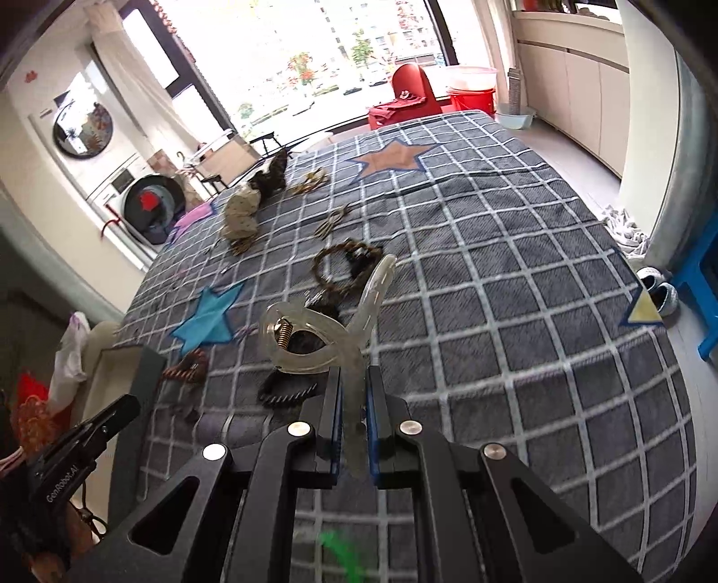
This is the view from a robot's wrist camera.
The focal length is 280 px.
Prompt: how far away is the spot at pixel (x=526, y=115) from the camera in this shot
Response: Close to 1.21 metres.

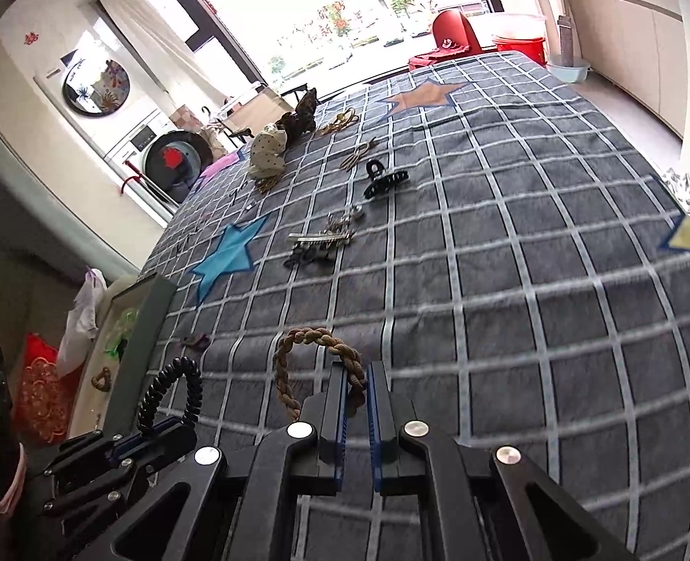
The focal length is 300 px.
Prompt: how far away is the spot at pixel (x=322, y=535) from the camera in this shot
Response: Close to 0.12 metres.

